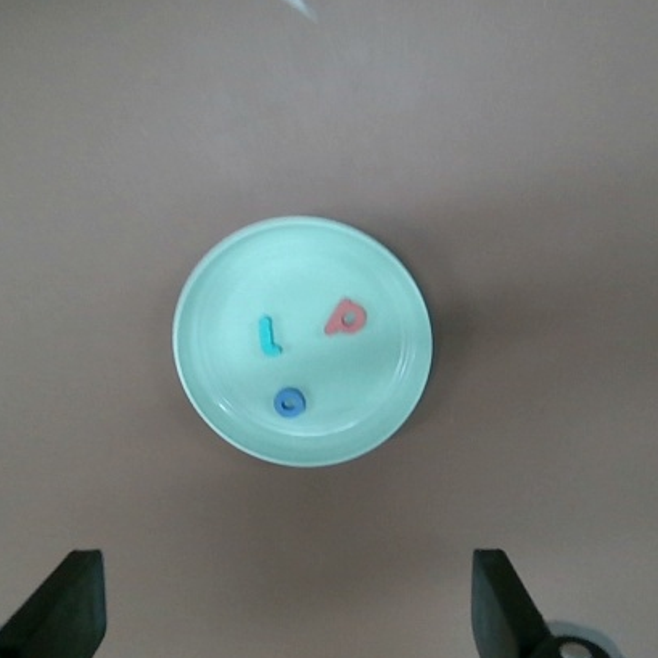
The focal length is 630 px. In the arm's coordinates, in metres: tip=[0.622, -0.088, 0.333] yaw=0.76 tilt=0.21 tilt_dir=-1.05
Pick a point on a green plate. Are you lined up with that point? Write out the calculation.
Green plate: pixel (308, 266)
Going straight down, the gripper lands at: (338, 283)
Error right in the picture ≈ -0.023 m
Error up in the picture ≈ 0.014 m
Picture right, in the arm's axes = (cos(yaw), sin(yaw)) = (cos(0.76), sin(0.76)) = (0.725, 0.689)
Picture up, in the arm's axes = (-sin(yaw), cos(yaw)) = (-0.689, 0.725)
Move = error right * picture right + error up * picture up = -0.023 * (0.725, 0.689) + 0.014 * (-0.689, 0.725) = (-0.026, -0.006) m
Goal = tip + move = (0.622, -0.088) + (-0.026, -0.006) = (0.596, -0.094) m
Distance to move = sqrt((-0.026)^2 + (-0.006)^2) = 0.027 m
Lined up (within 0.02 m)? 0.027 >= 0.02, so no
